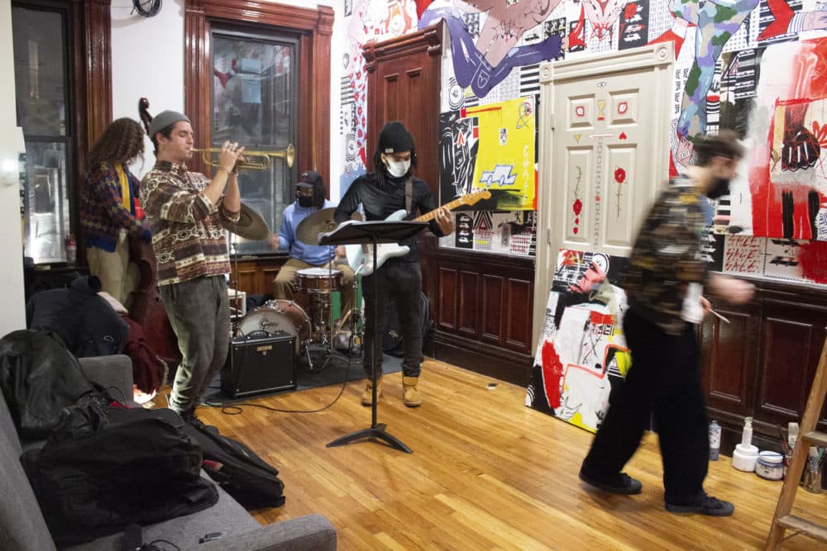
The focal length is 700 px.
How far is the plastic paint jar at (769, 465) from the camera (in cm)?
338.1
